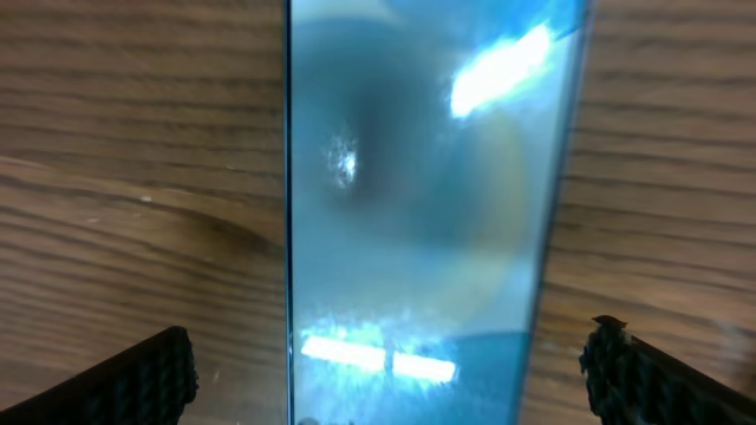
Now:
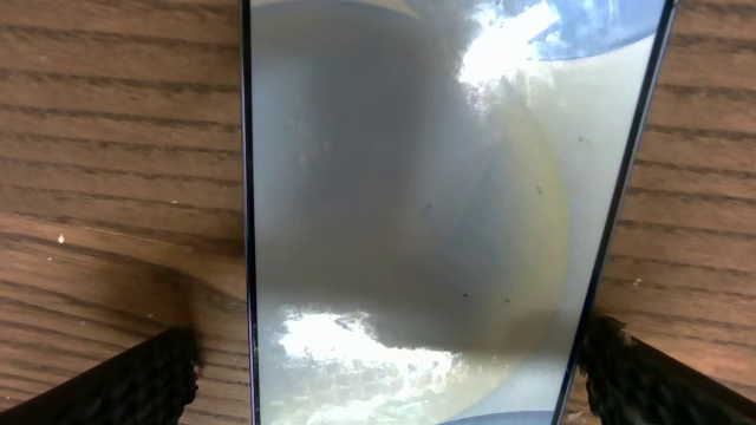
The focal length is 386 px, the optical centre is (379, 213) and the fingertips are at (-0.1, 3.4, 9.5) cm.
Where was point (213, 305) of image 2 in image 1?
[257, 249]
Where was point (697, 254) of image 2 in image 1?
[633, 203]
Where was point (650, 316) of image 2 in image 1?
[602, 256]
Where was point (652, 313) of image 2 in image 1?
[603, 253]
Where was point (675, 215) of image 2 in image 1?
[611, 170]
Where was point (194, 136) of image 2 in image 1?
[247, 118]
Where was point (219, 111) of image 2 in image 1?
[266, 100]
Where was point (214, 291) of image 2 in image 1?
[258, 238]
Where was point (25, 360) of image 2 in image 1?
[113, 298]
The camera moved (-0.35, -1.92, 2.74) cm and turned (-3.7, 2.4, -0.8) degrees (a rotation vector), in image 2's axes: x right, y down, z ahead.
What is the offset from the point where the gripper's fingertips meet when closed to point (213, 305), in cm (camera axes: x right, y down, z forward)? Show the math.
Same point in image 1: (257, 249)
Lens distortion: small
With the camera's turn undone = (257, 249) rotated by (3.7, -2.4, 0.8) degrees = (239, 222)
Disparity in y = 222 - 305 = -83 px
Pixels from centre = 222 - 213 = 9 px
Depth = (focal length * move down - pixels from centre * move ahead) / disparity = (386 * (-1.92) - 9 * 2.74) / (-83) = (-741.12 - 24.66) / (-83) = -765.78 / (-83) = 9.2 cm
Right of the camera = (x - centre x) * depth / focal length = (213 - 379) * 9.2 / 386 = -4.0 cm
Down from the camera = (y - centre y) * depth / focal length = (305 - 213) * 9.2 / 386 = 2.2 cm
From the fingertips = (right, down, depth) - fingertips = (-4.0, 2.2, 9.2) - (-0.1, 3.4, 9.5) = (-3.9, -1.2, -0.3) cm
Is that point where the fingertips would close? maybe
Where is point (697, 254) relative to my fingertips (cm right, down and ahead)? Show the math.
Same point in image 1: (633, 203)
Lens distortion: small
With the camera's turn undone = (633, 203) rotated by (3.7, -2.4, 0.8) degrees = (612, 182)
Disparity in x = 612 - 697 = -85 px
Pixels from centre = 612 - 379 = 233 px
Depth = (focal length * move right - pixels from centre * move ahead) / disparity = (386 * (-0.35) - 233 * 2.74) / (-85) = (-135.1 - 638.42) / (-85) = -773.52 / (-85) = 9.1 cm
Right of the camera = (x - centre x) * depth / focal length = (697 - 379) * 9.1 / 386 = 7.5 cm
Down from the camera = (y - centre y) * depth / focal length = (254 - 213) * 9.1 / 386 = 1.0 cm
From the fingertips = (right, down, depth) - fingertips = (7.5, 1.0, 9.1) - (-0.1, 3.4, 9.5) = (7.6, -2.4, -0.4) cm
Is that point where the fingertips would close? no
